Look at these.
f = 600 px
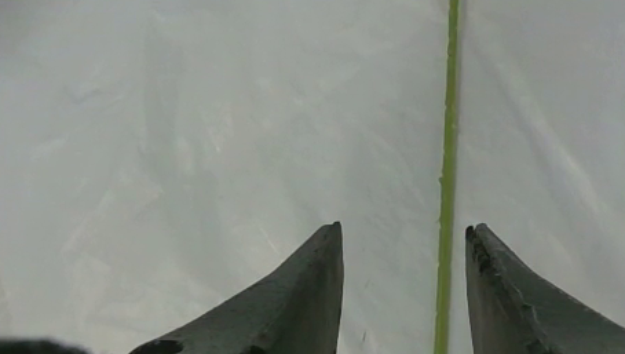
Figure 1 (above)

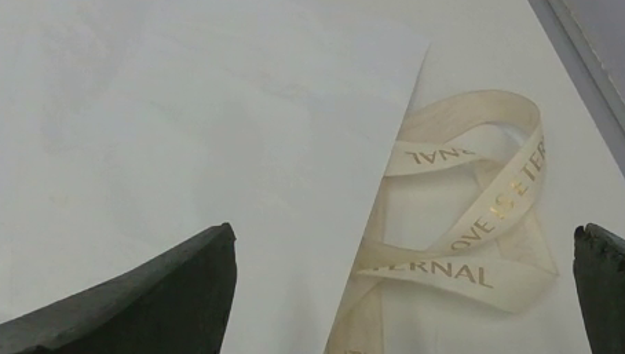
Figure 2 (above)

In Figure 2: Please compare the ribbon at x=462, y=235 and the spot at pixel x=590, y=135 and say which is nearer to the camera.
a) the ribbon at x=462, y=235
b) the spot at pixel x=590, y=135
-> a
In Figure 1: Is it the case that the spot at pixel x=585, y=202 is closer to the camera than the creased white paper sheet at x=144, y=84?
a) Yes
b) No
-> a
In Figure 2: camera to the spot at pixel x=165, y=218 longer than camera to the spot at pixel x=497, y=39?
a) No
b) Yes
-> a
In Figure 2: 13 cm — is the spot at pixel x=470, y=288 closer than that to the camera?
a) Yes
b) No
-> b
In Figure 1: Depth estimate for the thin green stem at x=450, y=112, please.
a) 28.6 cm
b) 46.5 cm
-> a
